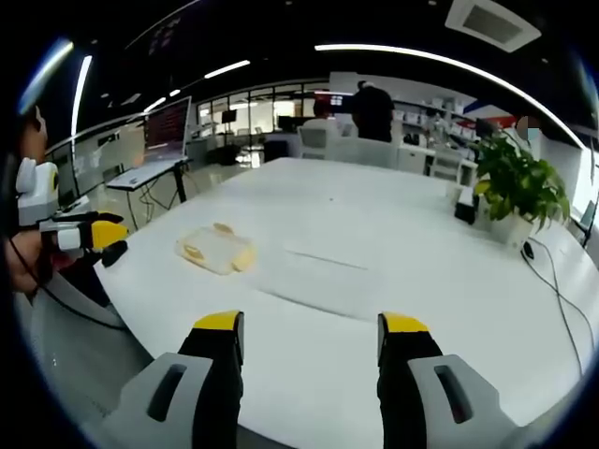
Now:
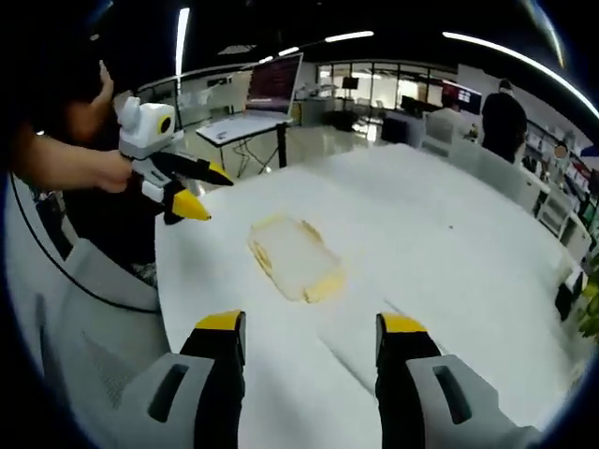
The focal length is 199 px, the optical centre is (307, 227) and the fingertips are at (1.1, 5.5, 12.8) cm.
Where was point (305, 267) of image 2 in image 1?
[227, 252]
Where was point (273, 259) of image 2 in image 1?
[201, 255]
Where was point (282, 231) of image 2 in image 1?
[204, 236]
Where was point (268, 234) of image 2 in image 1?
[194, 240]
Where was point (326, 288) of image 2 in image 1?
[247, 259]
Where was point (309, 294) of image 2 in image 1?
[236, 265]
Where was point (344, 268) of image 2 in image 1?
[256, 244]
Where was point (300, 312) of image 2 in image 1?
[235, 279]
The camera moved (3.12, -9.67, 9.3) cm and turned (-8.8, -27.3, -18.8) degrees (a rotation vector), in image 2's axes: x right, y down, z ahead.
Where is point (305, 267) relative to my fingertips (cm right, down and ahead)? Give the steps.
Same point in image 1: (227, 252)
Lens distortion: small
Without the rotation = (227, 252) rotated by (8.8, 27.3, 18.8) degrees = (326, 210)
Shift in y = 210 − 267 = -57 px
Pixels from centre = 210 − 227 = -17 px
Depth = (focal length × move down − pixels from centre × move ahead) / shift = (199 × (-9.67) − (-17) × 9.3) / (-57) = (-1924.33 − (-158.1)) / (-57) = -1766.23 / (-57) = 31.0 cm
Right of the camera = (x − centre x) × depth / focal length = (305 − 307) × 31.0 / 199 = -0.3 cm
Down from the camera = (y − centre y) × depth / focal length = (267 − 227) × 31.0 / 199 = 6.2 cm
From the fingertips = (right, down, depth) − fingertips = (-0.3, 6.2, 31.0) − (1.1, 5.5, 12.8) = (-1.4, 0.7, 18.2) cm
Between the fingers? no
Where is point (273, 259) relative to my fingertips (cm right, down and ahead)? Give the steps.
Same point in image 1: (201, 255)
Lens distortion: significant, but it mostly cancels in the depth
Without the rotation = (201, 255) rotated by (8.8, 27.3, 18.8) degrees = (305, 206)
Shift in y = 206 − 259 = -53 px
Pixels from centre = 206 − 227 = -21 px
Depth = (focal length × move down − pixels from centre × move ahead) / shift = (199 × (-9.67) − (-21) × 9.3) / (-53) = (-1924.33 − (-195.3)) / (-53) = -1729.03 / (-53) = 32.6 cm
Right of the camera = (x − centre x) × depth / focal length = (273 − 307) × 32.6 / 199 = -5.6 cm
Down from the camera = (y − centre y) × depth / focal length = (259 − 227) × 32.6 / 199 = 5.2 cm
From the fingertips = (right, down, depth) − fingertips = (-5.6, 5.2, 32.6) − (1.1, 5.5, 12.8) = (-6.7, -0.3, 19.8) cm
Between the fingers? no
